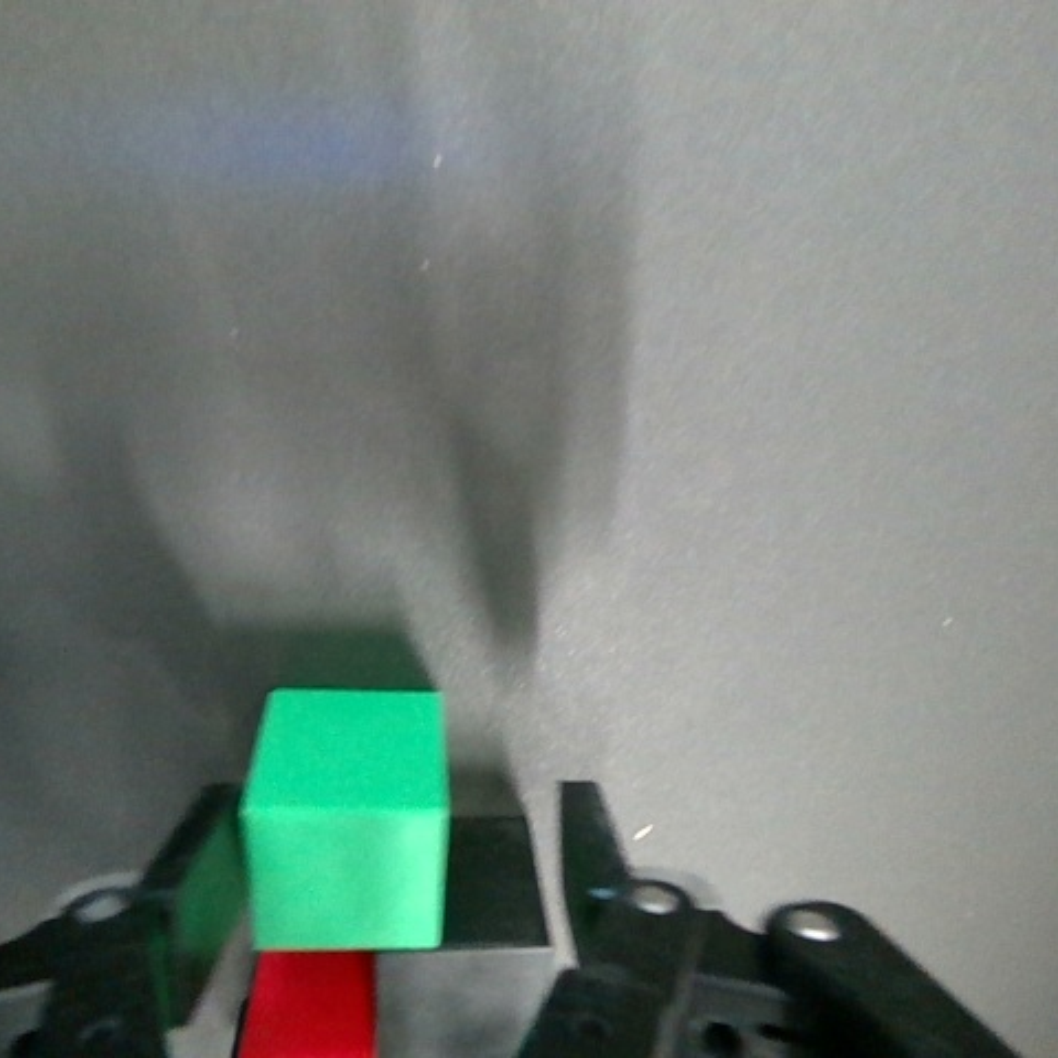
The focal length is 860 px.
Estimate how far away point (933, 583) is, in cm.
17.0
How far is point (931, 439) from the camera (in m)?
0.156
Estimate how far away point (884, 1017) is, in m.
0.090
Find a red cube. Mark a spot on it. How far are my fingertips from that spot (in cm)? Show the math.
Where the fingertips would meet: at (402, 861), depth ≈ 16.4 cm
Red cube: at (314, 1008), depth ≈ 14.3 cm
Forward = object depth - fingertip depth = 14.3 - 16.4 = -2.1 cm
Right of the fingertips ≈ -1.4 cm
Down from the fingertips ≈ 1.7 cm
Straight-line distance = sqrt(forward^2 + right^2 + down^2) = sqrt((-2.1)^2 + (-1.4)^2 + 1.7^2) = 3.0 cm
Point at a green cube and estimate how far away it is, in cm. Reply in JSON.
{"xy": [347, 816], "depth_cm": 13.0}
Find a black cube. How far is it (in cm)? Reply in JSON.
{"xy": [481, 882], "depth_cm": 15.7}
